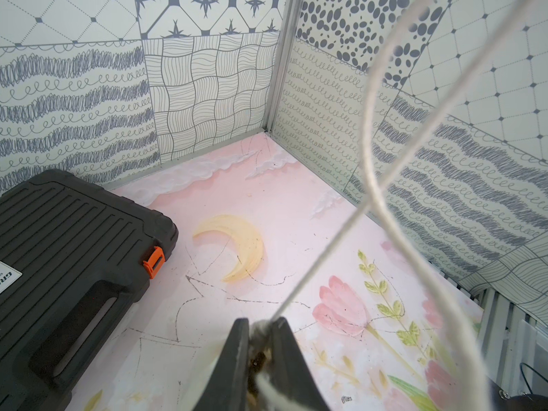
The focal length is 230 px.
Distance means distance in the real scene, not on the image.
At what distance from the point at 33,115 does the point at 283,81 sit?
61.2 centimetres

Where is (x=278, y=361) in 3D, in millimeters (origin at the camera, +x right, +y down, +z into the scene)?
(1, 46, 74)

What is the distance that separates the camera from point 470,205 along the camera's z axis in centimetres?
52.8

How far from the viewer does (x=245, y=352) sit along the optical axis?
76 millimetres

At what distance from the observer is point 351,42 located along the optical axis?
21.62 inches

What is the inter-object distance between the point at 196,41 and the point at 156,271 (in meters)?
0.446

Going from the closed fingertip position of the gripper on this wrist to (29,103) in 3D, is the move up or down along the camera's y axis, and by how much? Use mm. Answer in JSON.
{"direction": "up", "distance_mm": 202}

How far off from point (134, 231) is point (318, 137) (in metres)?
0.568

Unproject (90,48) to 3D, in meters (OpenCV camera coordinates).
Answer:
(-0.304, -0.243, 0.356)

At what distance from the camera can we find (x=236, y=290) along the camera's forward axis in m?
0.426

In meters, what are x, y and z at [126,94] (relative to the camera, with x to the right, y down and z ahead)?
(-0.293, -0.208, 0.436)

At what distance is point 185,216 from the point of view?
500 mm

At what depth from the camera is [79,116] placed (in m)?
0.401

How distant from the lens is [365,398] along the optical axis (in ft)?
1.217

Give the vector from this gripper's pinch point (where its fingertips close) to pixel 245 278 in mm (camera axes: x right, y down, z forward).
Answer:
(-52, 83, 349)

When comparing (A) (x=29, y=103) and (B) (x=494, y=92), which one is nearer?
(A) (x=29, y=103)

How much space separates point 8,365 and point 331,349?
425mm

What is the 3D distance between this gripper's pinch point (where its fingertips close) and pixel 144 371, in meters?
0.338

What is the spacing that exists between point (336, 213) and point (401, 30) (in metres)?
0.390

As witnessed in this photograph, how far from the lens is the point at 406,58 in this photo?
19.31 inches

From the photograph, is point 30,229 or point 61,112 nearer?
point 30,229

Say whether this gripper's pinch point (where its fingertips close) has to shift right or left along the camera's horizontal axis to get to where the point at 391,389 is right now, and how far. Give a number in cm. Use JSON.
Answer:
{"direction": "right", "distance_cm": 19.3}

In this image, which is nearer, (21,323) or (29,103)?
(21,323)

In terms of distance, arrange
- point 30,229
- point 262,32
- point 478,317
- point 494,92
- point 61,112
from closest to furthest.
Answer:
point 30,229
point 61,112
point 494,92
point 478,317
point 262,32

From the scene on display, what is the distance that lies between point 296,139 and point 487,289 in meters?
0.620

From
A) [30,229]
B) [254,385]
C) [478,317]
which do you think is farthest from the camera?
[478,317]

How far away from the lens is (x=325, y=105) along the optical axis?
0.667 m
